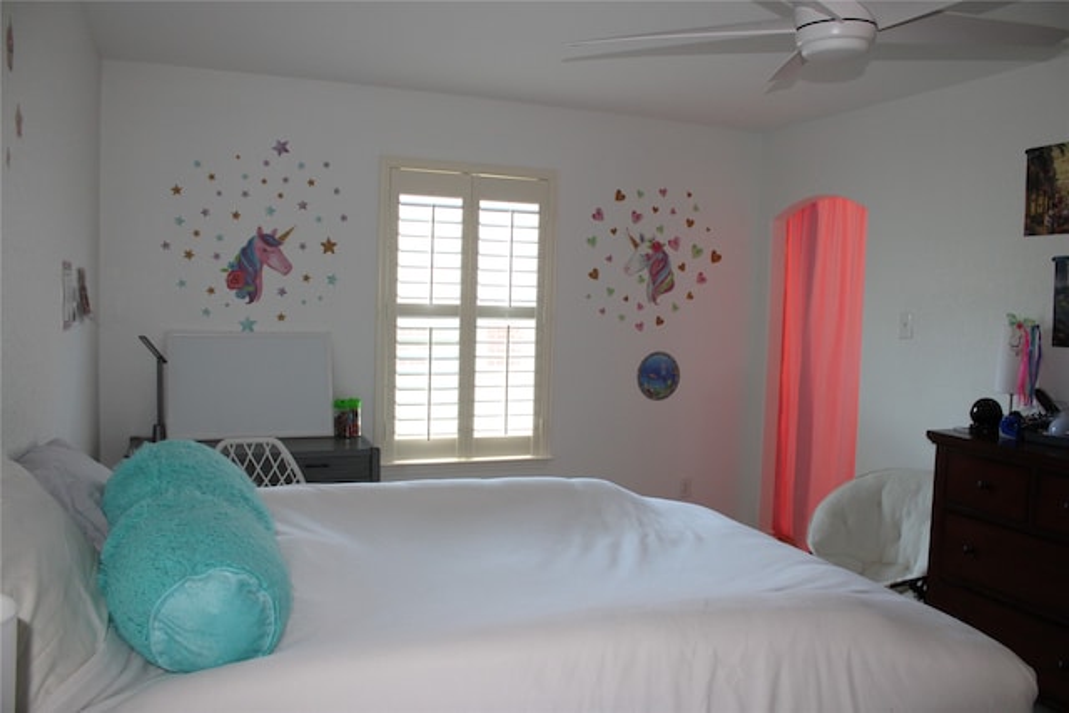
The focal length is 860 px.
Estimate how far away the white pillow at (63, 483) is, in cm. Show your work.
Edges: (18, 455), (101, 550)
Actual size ≈ 28.6 cm
Size in pixels = √((101 − 18)² + (550 − 455)²) = 126 px
Depth = focal length × actual size / size in pixels = 860 × 28.6 / 126 = 195.2 cm
